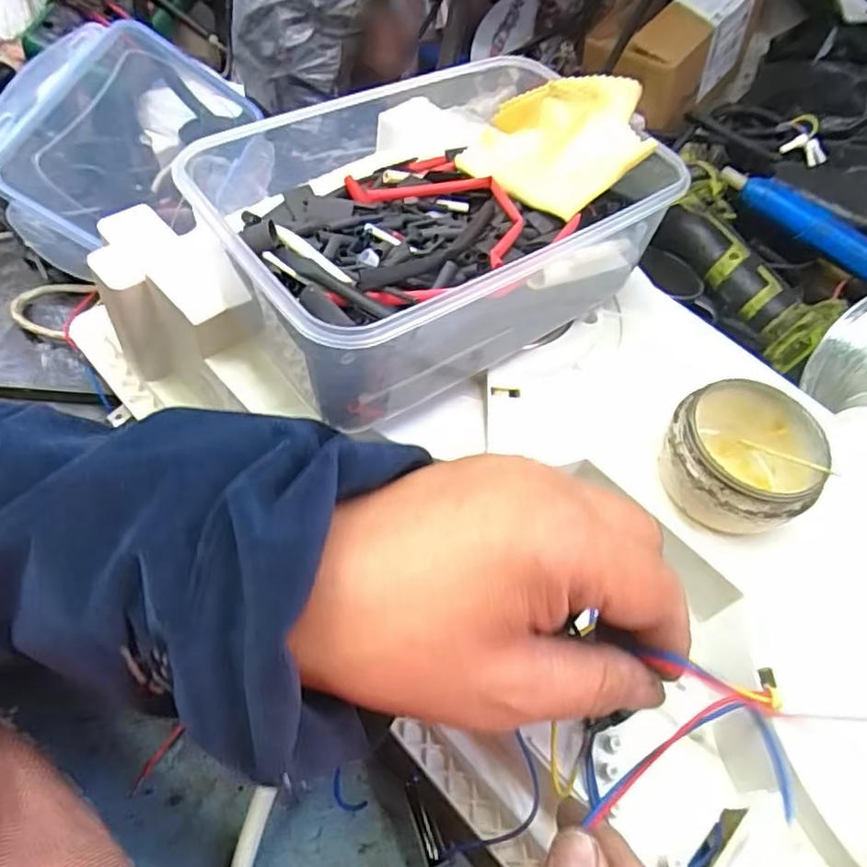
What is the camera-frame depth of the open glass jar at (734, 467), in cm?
27.0
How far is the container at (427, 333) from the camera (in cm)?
29.9
